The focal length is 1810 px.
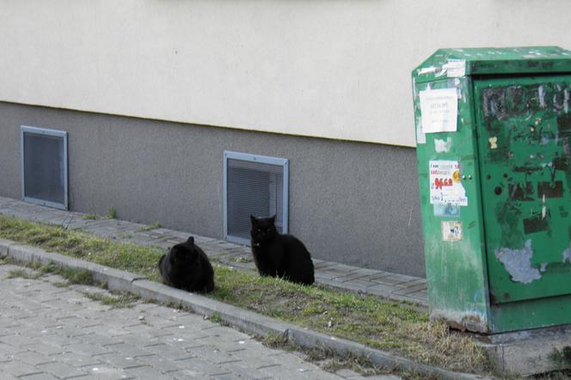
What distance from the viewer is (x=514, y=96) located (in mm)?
11173

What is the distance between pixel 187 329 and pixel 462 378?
3225 millimetres

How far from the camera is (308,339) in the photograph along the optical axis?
12.5 m

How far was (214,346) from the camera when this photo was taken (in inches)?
501

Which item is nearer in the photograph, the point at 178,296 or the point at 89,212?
the point at 178,296

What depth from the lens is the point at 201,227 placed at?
2104 centimetres

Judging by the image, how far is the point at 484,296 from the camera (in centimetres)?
1109

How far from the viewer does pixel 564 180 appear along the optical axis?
37.8ft

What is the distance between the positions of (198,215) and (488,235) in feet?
33.6

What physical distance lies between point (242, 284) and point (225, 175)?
5.08 metres

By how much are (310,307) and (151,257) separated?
3626 millimetres

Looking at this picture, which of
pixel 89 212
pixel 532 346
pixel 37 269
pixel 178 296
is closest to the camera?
pixel 532 346

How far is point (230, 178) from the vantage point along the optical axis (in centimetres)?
2041

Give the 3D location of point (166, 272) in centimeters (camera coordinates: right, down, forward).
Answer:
(-102, 71, 1540)

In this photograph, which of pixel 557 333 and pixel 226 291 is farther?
pixel 226 291

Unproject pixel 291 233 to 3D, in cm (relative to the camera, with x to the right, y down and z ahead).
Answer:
(7, 47, 1933)

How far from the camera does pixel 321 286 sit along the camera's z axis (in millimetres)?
16555

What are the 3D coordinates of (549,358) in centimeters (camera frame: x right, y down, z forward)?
(165, 105, 1129)

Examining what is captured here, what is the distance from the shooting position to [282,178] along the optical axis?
63.7 ft

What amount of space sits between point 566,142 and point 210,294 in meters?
4.41

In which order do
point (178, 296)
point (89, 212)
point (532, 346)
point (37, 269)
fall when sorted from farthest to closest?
point (89, 212), point (37, 269), point (178, 296), point (532, 346)

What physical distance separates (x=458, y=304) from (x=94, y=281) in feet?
18.6

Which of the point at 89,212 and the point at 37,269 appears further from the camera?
the point at 89,212
